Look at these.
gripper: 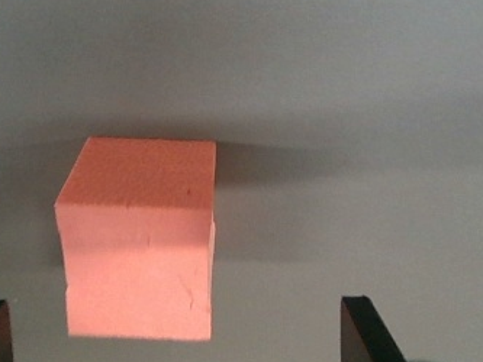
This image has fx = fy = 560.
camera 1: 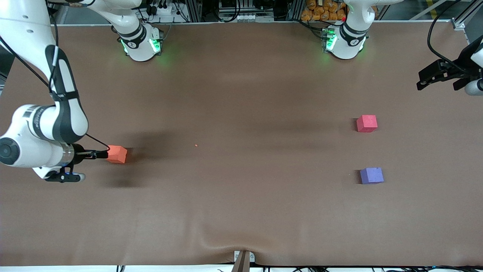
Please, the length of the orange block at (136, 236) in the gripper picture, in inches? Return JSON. {"value_in": 3.4}
